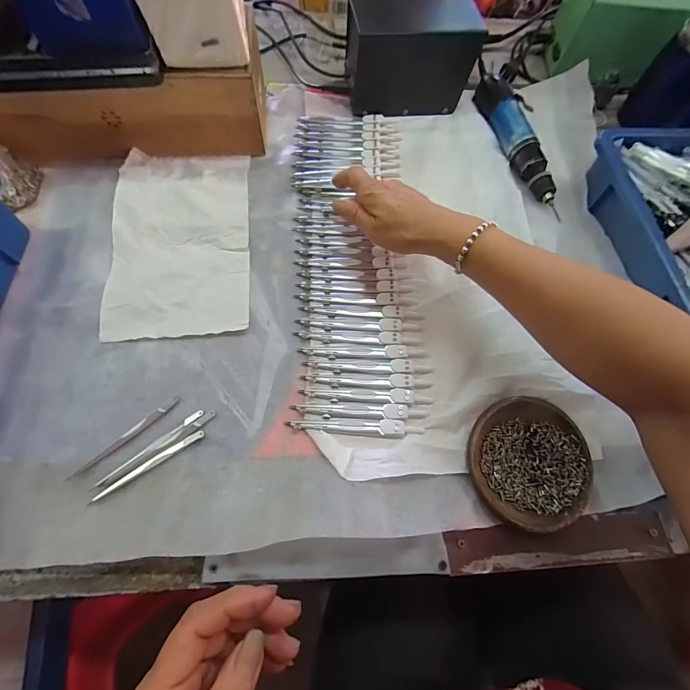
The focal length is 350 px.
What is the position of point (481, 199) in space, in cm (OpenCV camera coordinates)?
(17.2, -18.4, 44.0)

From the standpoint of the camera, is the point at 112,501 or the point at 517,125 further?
the point at 517,125

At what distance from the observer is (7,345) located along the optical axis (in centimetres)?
35.3

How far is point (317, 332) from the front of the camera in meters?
0.373

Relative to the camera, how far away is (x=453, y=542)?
0.306m

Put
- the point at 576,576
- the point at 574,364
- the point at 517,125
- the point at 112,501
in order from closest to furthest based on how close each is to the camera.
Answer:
the point at 574,364, the point at 112,501, the point at 576,576, the point at 517,125

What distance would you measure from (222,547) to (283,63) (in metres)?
0.646

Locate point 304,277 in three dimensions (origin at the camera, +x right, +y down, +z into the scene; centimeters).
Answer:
(-4.6, -7.8, 40.0)

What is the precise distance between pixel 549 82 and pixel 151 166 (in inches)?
22.34

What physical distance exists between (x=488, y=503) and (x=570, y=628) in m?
0.245

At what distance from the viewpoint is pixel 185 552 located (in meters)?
0.273

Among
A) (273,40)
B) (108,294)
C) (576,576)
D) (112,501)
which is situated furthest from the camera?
(273,40)

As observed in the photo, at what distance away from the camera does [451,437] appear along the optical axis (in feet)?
1.092

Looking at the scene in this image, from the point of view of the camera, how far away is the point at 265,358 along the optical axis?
0.363m

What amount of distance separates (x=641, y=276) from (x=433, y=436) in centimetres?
28.7

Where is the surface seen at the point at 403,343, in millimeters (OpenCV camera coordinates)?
(62, -2, 370)

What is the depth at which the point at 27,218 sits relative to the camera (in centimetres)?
40.8

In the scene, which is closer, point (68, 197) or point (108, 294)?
point (108, 294)

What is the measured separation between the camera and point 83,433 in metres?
0.323

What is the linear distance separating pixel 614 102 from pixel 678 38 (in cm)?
9.3

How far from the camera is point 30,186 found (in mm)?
422

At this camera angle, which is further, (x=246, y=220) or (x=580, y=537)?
(x=246, y=220)

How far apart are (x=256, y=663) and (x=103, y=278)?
380 millimetres
